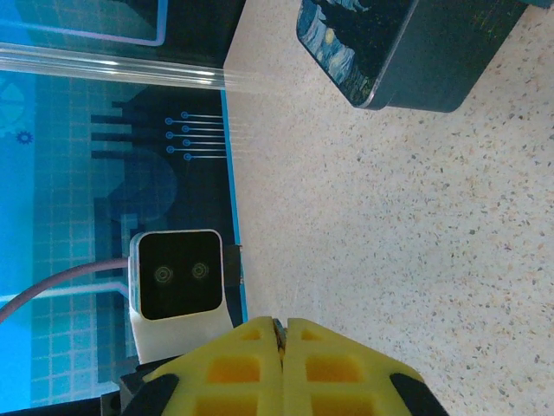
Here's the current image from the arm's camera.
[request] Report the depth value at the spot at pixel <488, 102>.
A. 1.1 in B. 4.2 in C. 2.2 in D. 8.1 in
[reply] D
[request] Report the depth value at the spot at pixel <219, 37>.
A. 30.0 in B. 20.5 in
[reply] A
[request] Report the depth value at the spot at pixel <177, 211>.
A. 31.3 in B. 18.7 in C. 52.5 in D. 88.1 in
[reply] A
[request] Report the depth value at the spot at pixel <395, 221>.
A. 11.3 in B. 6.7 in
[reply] A
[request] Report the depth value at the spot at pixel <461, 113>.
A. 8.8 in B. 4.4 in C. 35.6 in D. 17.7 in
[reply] A
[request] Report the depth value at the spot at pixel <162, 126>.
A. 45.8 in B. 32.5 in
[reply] B
